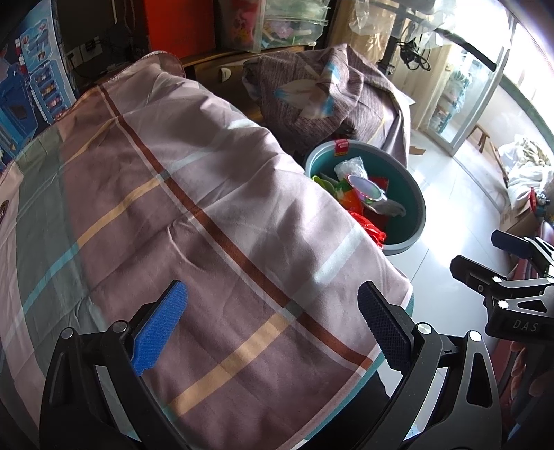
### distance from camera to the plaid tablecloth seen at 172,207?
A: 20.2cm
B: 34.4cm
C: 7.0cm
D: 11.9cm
A

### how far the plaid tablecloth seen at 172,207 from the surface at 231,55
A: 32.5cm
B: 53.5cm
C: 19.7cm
B

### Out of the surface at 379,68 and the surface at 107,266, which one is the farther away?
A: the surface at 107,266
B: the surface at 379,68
B

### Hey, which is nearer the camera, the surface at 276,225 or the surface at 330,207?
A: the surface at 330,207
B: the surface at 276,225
B

